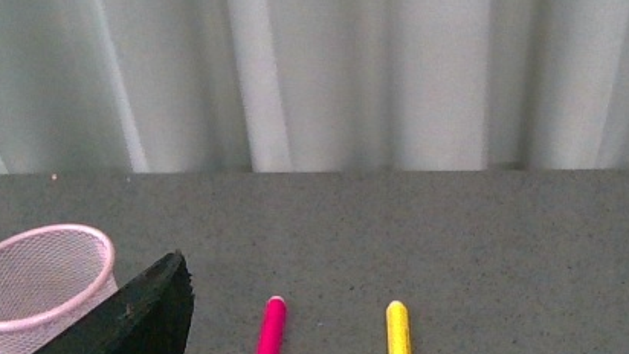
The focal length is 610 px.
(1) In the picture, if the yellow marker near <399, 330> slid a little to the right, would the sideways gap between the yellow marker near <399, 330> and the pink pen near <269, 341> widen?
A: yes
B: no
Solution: A
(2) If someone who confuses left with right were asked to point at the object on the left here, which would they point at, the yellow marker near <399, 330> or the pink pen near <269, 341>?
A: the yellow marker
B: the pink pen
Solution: A
